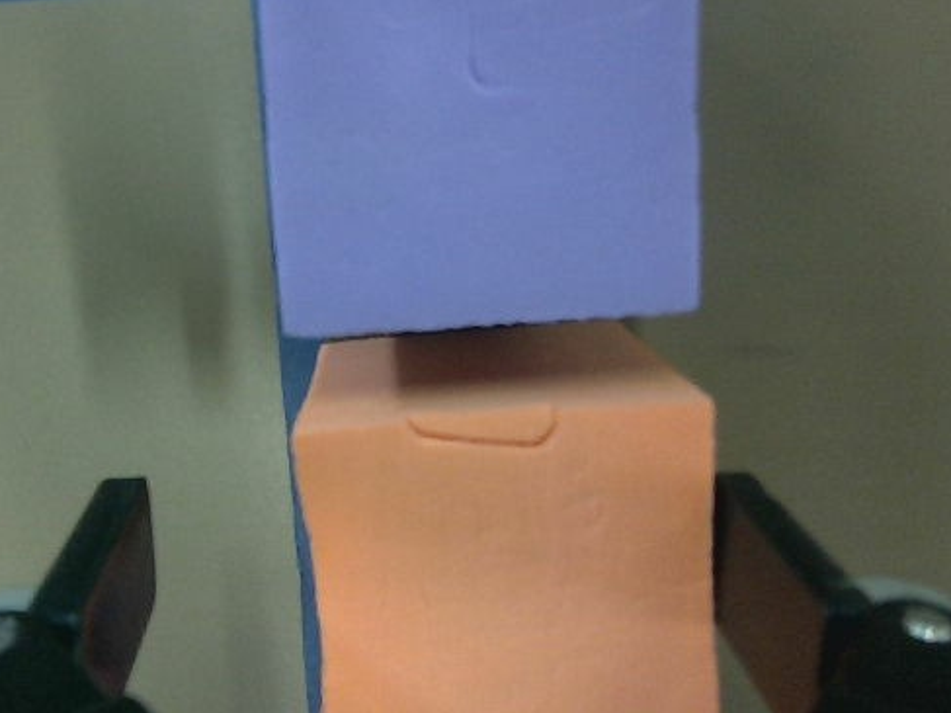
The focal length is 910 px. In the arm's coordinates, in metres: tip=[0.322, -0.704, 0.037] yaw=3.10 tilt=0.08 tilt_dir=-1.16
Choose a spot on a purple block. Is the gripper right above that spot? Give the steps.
Purple block: at (481, 34)
Going straight down, the gripper lands at: (425, 496)
Error right in the picture ≈ 0.008 m
Error up in the picture ≈ 0.075 m
Picture right, in the arm's axes = (cos(yaw), sin(yaw)) = (cos(3.10), sin(3.10)) = (-0.999, 0.042)
Picture up, in the arm's axes = (-sin(yaw), cos(yaw)) = (-0.042, -0.999)
Move = error right × picture right + error up × picture up = 0.008 × (-0.999, 0.042) + 0.075 × (-0.042, -0.999) = (-0.011, -0.075) m
Goal = tip + move = (0.322, -0.704) + (-0.011, -0.075) = (0.311, -0.779) m
Length of the move = √((-0.011)² + (-0.075)²) = 0.076 m
Lined up (within 0.02 m)? 0.076 ≥ 0.02, so no
